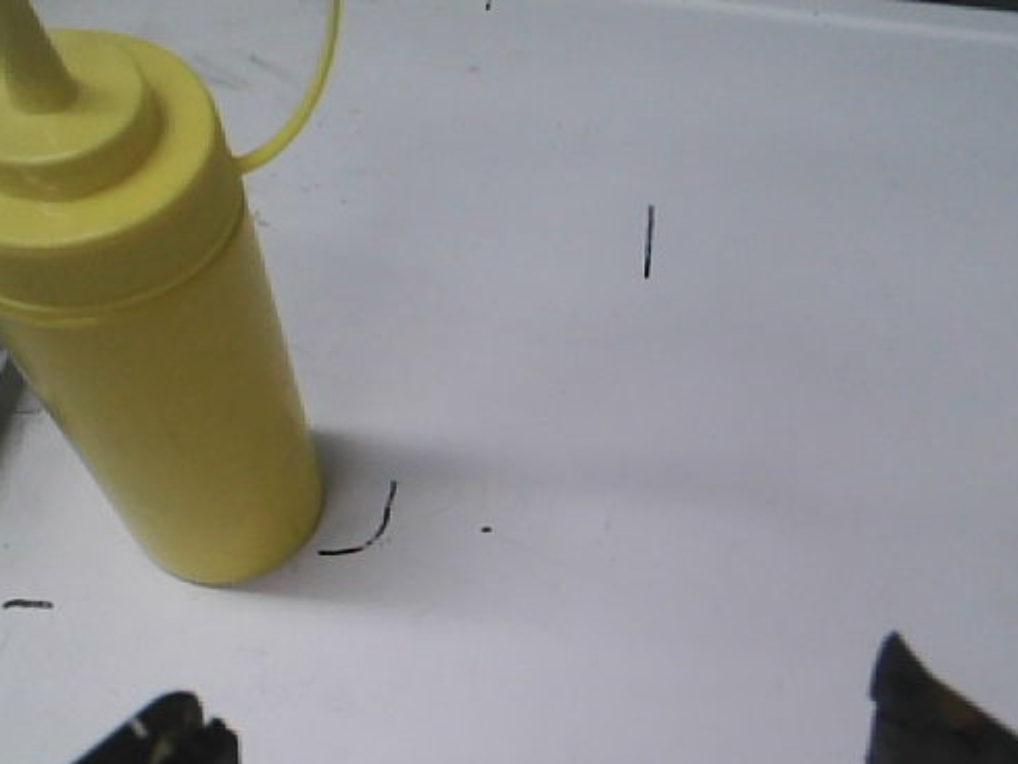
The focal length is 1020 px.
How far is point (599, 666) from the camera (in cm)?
32.8
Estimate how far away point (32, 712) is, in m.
0.31
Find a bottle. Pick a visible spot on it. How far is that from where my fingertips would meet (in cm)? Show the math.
Where the fingertips would meet: pixel (552, 758), depth ≈ 11.7 cm
Bottle: pixel (69, 168), depth ≈ 19.4 cm
Ahead = object depth − fingertip depth = 19.4 − 11.7 = 7.7 cm
Right of the fingertips ≈ -8.8 cm
Down from the fingertips ≈ -9.0 cm
Distance = √(ahead² + right² + down²) = √(7.7² + (-8.8)² + (-9.0)²) = 14.8 cm
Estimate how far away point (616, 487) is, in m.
0.36
